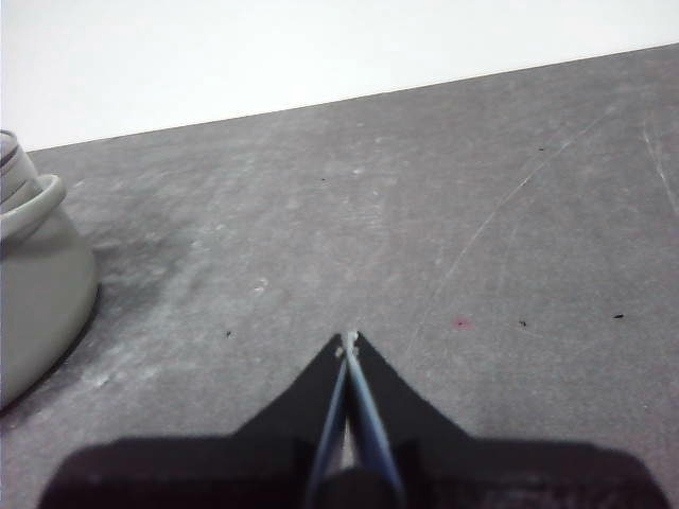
[request] Quick one: depth of the spot at pixel (560,259)? Answer in cm. Number only.
[reply] 32.8
[request] The spot at pixel (260,158) is how far from the camera? Answer in cm. Number only.
[reply] 61.1
[request] At what distance from the camera does the spot at pixel (16,217) appear? Answer in cm. Number only.
[reply] 26.7
[request] Report the depth value at the spot at pixel (403,328). Answer in cm. Number only.
[reply] 30.5
[request] I want to know how far the spot at pixel (128,81) is from the camera. Answer in cm. Number only.
[reply] 79.4
[request] Find the distance between the spot at pixel (622,429) and the camera. Answer in cm. Number only.
[reply] 22.2
